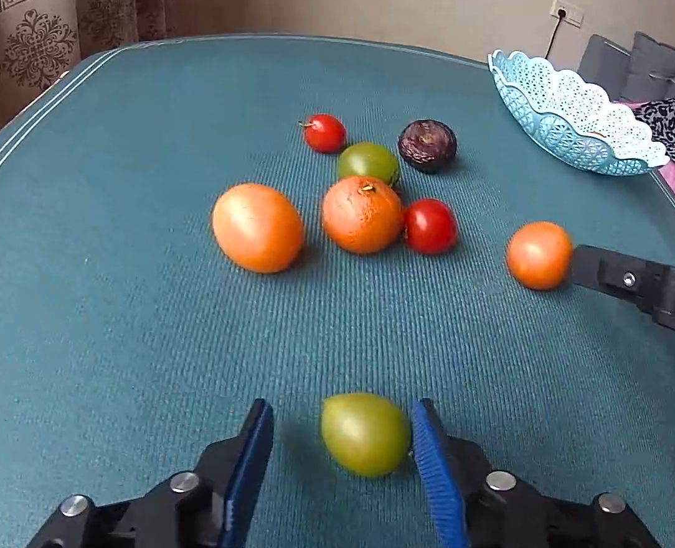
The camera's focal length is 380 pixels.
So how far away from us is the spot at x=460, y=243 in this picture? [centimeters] 21 centimetres.
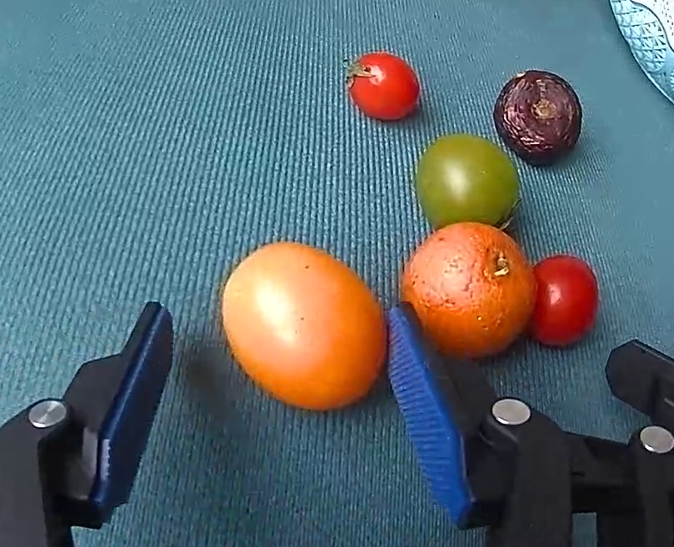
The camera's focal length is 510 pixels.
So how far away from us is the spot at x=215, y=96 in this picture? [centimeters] 18 centimetres.
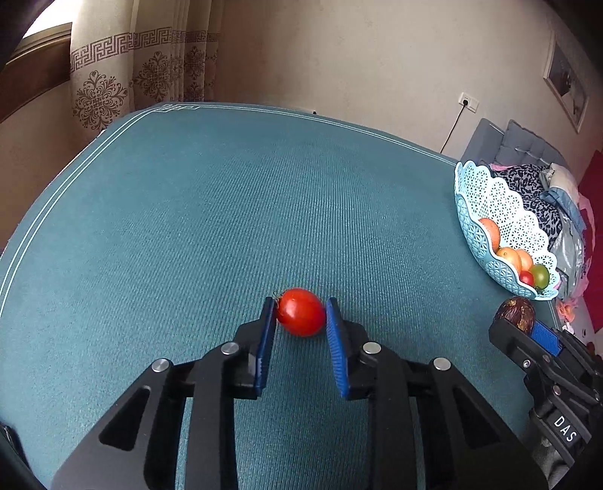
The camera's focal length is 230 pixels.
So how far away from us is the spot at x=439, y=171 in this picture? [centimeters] 35 centimetres.
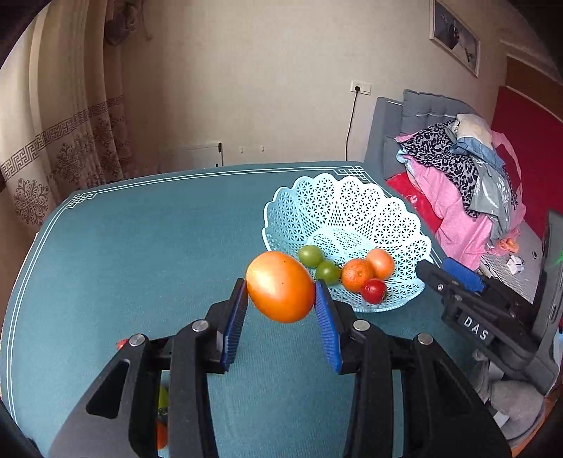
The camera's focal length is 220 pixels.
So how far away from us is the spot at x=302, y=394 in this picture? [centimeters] 16 centimetres.
